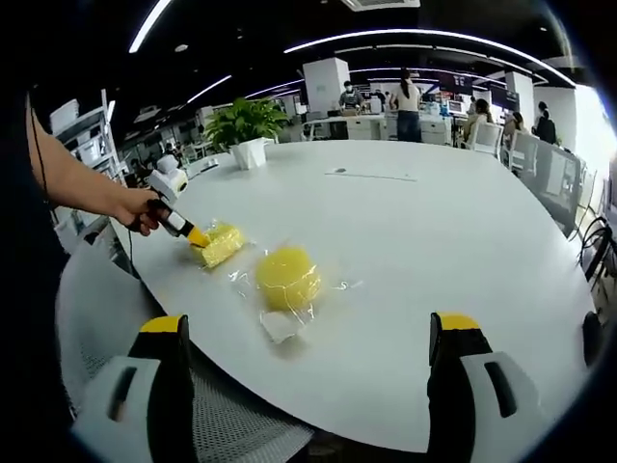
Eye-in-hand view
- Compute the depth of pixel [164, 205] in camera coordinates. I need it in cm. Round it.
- It's about 29 centimetres away.
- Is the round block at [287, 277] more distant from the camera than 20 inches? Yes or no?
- no
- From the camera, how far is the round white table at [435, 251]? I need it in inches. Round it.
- 11 inches or so.
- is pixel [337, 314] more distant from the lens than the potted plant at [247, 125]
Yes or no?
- no
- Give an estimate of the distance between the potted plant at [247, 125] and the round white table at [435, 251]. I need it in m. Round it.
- Straight line: 0.80 metres.
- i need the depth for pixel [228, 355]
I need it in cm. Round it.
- Approximately 18 centimetres.
